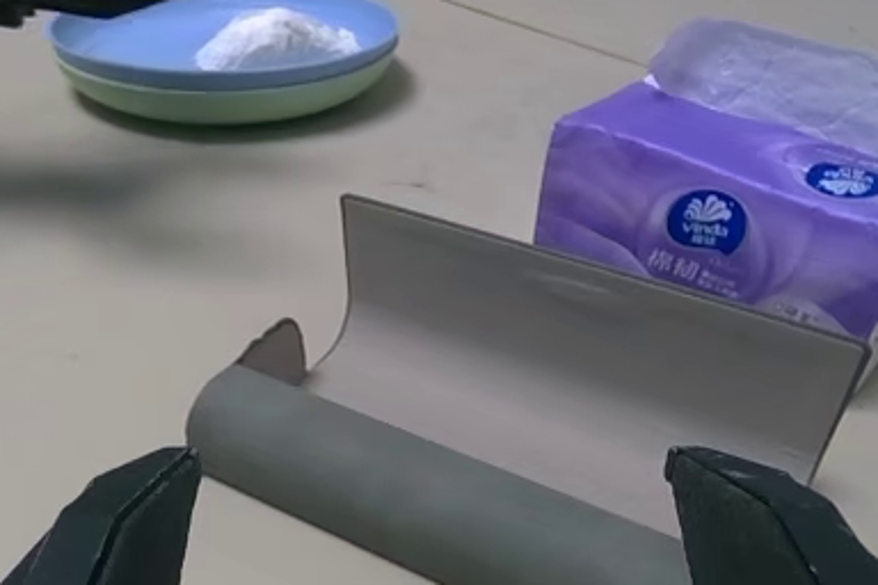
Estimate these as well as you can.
lens-to-crumpled white tissue at x=261, y=28 distance ... 44.3 cm
the crumpled white tissue at x=261, y=28 physical width ... 3.0 cm
farther target (the pale green plate at x=220, y=103, the light blue plate at x=138, y=39) ... the light blue plate
point-to-point distance the pale green plate at x=220, y=103–the crumpled white tissue at x=261, y=28 ... 4.5 cm
